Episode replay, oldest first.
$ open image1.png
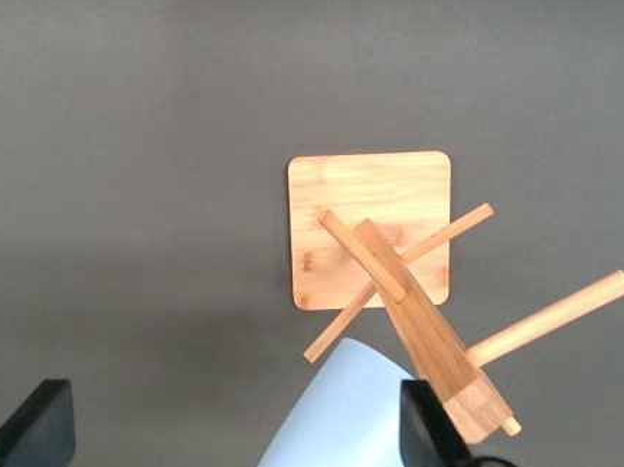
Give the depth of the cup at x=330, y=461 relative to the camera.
Roughly 10.8 inches.

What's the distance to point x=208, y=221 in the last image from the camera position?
Roughly 22.5 inches.

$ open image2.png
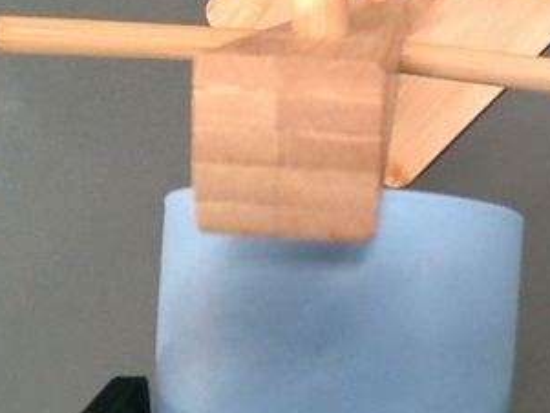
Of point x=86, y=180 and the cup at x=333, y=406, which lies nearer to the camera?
The cup at x=333, y=406.

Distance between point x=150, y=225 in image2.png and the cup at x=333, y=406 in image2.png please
Roughly 14.5 inches.

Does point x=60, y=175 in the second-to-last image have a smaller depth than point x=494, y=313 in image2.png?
No.

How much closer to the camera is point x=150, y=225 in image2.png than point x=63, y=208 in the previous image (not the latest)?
3.0 inches.

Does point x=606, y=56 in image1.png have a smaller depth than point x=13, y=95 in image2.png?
No.

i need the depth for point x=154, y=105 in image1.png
Roughly 21.3 inches.

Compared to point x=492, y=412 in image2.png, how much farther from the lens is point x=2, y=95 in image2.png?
Roughly 13.4 inches.

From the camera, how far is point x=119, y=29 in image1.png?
Roughly 20.6 inches.

